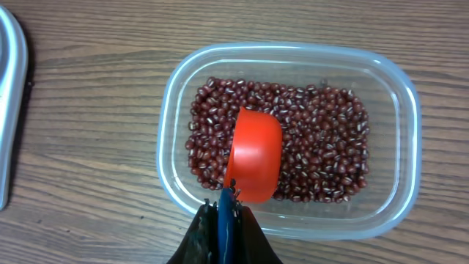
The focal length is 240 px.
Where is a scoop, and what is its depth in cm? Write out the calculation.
Position in the image: (253, 169)
Edges: (246, 201), (264, 113)
Span in pixels = √((264 − 246)² + (201 − 113)²) = 90 px
True span ≈ 5.6 cm
Depth = focal length × true span / span in pixels = 240 × 5.6 / 90 = 14.9 cm
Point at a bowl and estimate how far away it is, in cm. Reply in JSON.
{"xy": [289, 63], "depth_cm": 15.7}
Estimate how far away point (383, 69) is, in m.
0.14
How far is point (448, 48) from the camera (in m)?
0.21
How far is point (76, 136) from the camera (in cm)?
24.1
